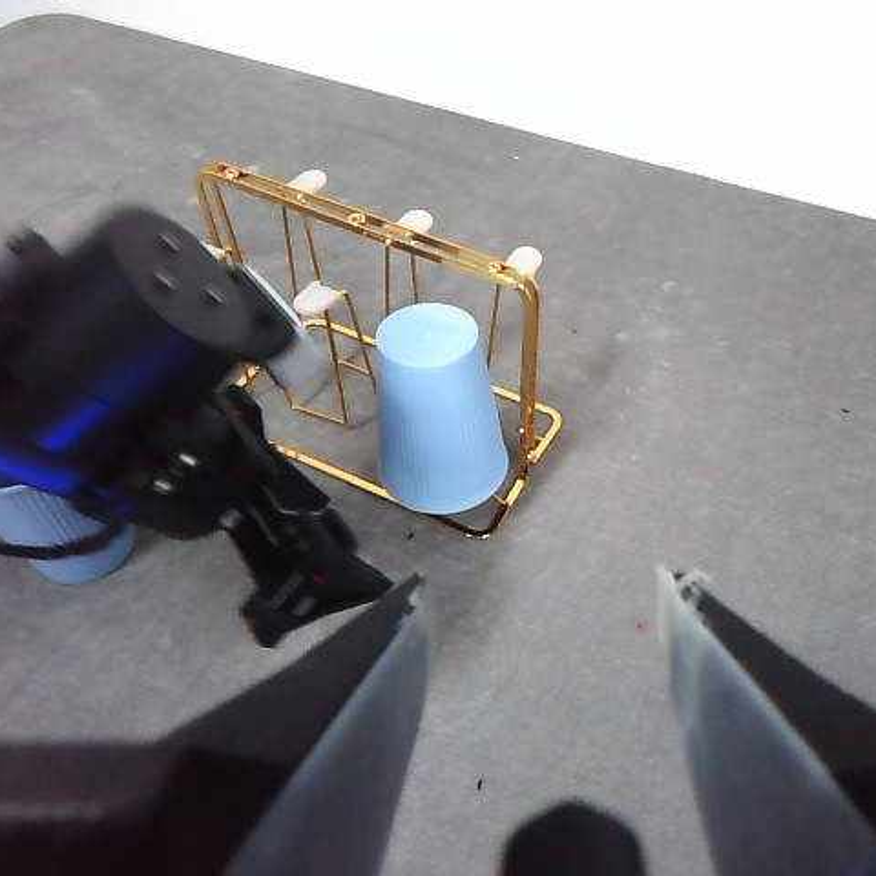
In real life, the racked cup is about thirteen centimetres long.
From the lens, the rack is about fifty-one centimetres away.
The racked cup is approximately seven centimetres in width.
